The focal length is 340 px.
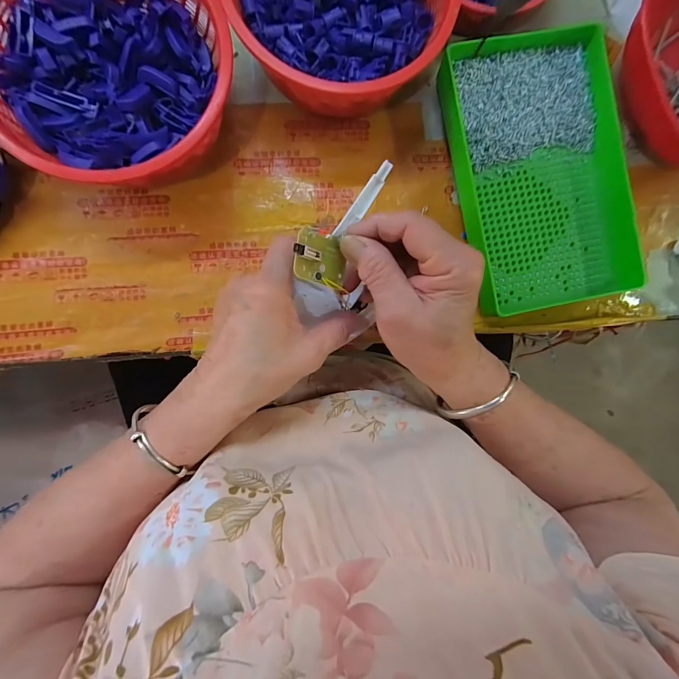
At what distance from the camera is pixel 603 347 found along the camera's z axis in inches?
42.80

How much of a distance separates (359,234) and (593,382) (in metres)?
1.280

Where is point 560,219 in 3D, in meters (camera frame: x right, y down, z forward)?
(0.216, -0.117, 0.335)

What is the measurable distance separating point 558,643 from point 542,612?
0.035 ft

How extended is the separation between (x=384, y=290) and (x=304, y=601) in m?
0.165

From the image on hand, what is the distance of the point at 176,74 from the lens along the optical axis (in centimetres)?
28.5

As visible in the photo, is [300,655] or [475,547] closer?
[300,655]

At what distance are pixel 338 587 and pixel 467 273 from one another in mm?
175

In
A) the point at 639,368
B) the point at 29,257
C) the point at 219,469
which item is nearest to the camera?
the point at 219,469

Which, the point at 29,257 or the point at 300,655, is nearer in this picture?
the point at 300,655

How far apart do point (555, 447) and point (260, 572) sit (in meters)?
0.232

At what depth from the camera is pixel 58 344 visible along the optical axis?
31.2 centimetres

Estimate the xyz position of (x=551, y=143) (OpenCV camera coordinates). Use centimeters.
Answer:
(20.3, -18.7, 32.8)

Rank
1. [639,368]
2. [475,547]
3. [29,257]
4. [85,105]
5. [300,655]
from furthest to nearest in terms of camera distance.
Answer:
[639,368] → [29,257] → [85,105] → [475,547] → [300,655]

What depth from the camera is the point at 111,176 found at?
0.808 feet

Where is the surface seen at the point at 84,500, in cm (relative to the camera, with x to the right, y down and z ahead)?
(-16.8, 10.6, 22.6)

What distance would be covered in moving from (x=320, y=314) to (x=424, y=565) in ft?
0.571

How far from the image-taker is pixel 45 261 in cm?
31.2

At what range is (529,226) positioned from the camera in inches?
13.11

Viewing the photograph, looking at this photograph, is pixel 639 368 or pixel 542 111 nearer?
pixel 542 111

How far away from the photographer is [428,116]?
0.336m

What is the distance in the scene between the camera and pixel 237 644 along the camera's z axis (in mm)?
143

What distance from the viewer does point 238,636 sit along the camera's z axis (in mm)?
145
